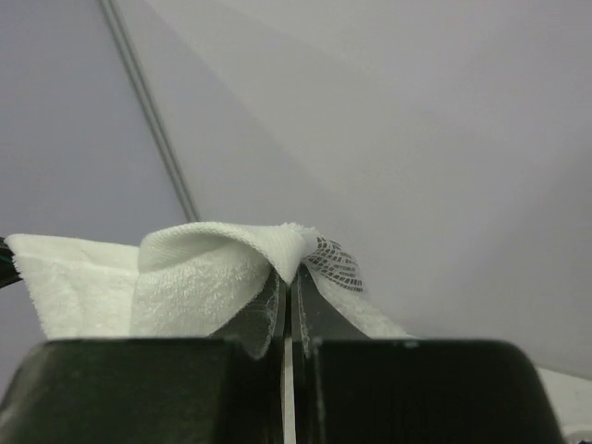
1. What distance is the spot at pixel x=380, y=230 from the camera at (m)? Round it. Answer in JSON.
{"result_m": 0.73}
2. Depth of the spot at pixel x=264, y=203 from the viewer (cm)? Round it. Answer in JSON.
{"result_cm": 88}
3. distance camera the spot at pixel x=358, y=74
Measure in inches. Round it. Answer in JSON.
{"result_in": 24}
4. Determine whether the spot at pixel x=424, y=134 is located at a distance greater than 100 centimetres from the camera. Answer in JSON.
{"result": false}
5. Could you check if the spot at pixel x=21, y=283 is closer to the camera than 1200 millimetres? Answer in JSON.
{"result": true}
